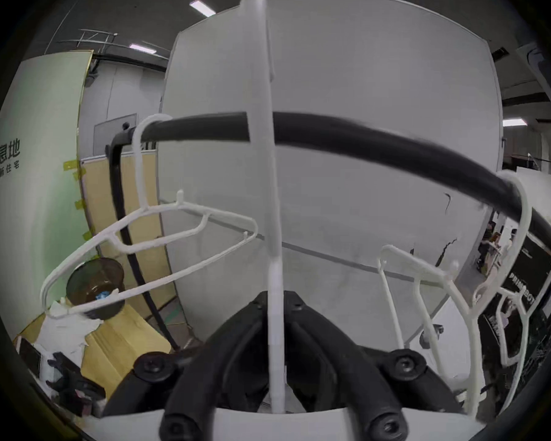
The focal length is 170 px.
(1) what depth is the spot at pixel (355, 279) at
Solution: The spot at pixel (355, 279) sits about 39.5 cm away.
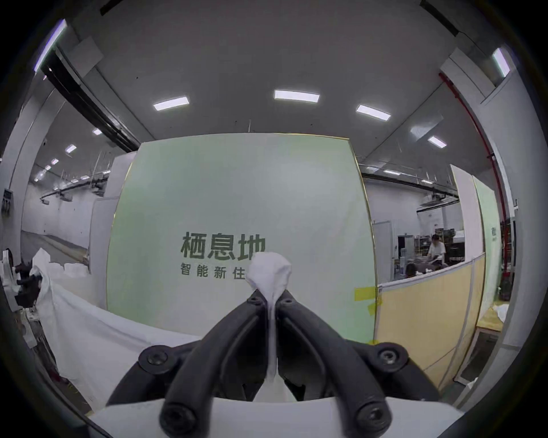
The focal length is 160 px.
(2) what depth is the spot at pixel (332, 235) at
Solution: The spot at pixel (332, 235) sits about 56.1 cm away.
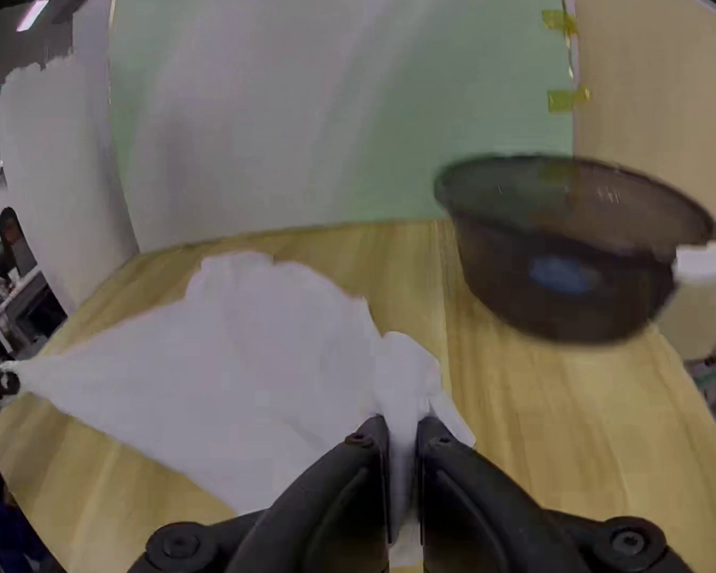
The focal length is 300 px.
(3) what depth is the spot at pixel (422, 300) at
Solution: The spot at pixel (422, 300) sits about 38.4 cm away.
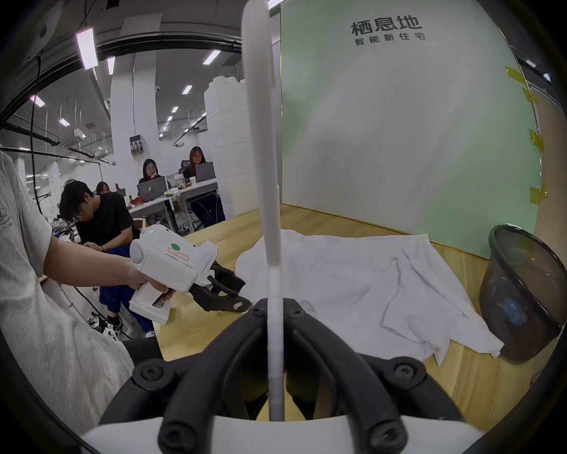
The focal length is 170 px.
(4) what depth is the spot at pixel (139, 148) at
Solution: The spot at pixel (139, 148) sits about 236.7 cm away.
